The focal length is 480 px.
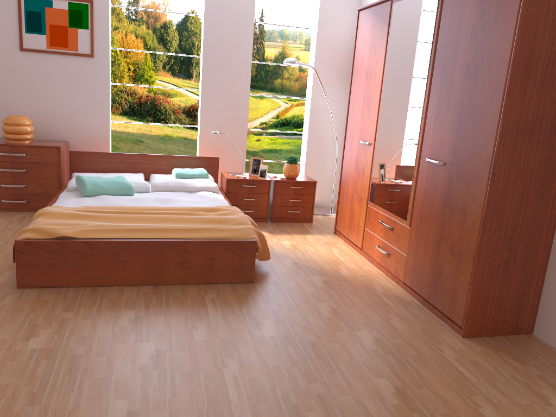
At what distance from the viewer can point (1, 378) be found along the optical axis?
1.99m

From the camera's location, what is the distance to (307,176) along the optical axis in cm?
499

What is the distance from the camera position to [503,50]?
2396 millimetres

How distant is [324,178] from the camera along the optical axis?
5530 mm

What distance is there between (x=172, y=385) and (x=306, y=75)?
18.7 feet

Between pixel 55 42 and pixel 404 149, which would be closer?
pixel 404 149

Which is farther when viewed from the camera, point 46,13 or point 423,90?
point 46,13

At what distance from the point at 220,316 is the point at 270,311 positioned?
30 cm

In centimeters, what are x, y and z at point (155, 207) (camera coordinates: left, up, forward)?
(91, 1, 358)

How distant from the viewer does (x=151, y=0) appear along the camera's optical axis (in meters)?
6.53

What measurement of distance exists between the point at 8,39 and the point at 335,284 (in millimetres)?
3722

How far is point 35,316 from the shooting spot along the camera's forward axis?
8.29 ft

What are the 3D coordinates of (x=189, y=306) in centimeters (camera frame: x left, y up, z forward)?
(51, -57, 278)

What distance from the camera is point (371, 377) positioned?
2.21m

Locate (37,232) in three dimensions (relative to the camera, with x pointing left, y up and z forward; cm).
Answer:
(144, -14, 289)

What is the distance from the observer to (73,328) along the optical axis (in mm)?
2431

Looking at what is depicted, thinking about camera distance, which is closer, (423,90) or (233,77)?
(423,90)

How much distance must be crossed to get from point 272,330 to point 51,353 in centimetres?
107

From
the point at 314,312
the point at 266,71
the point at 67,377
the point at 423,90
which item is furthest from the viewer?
the point at 266,71

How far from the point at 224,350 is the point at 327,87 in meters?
3.66

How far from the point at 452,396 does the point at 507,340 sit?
769mm

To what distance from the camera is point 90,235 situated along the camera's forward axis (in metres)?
2.92

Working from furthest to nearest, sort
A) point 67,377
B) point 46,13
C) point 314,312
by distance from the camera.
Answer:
point 46,13 > point 314,312 > point 67,377
